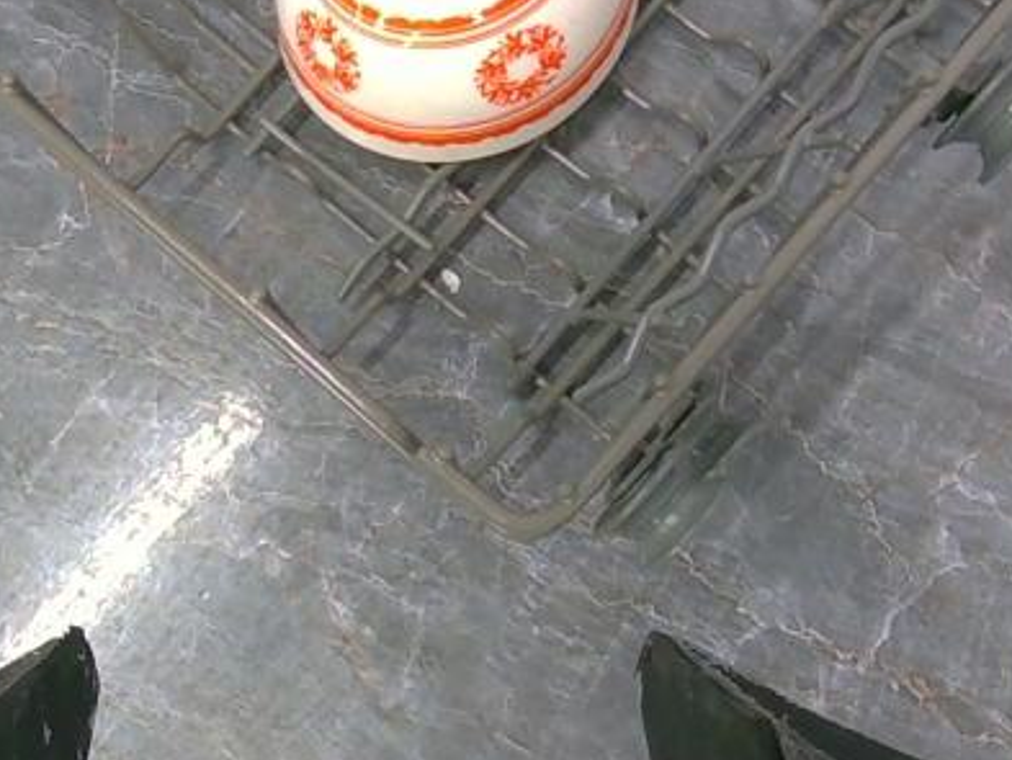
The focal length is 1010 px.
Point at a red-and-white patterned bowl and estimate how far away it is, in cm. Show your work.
Position in the image: (449, 32)
Edge pixels: (281, 33), (627, 33)
Span in pixels = 627 − 281 = 346 px
True span ≈ 10.2 cm
Depth = focal length × true span ÷ span in pixels = 1010 × 10.2 ÷ 346 = 29.8 cm
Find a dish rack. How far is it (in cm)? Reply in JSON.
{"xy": [524, 315], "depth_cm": 31.8}
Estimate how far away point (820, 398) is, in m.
0.305
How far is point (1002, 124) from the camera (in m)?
0.222
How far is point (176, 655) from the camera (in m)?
0.323
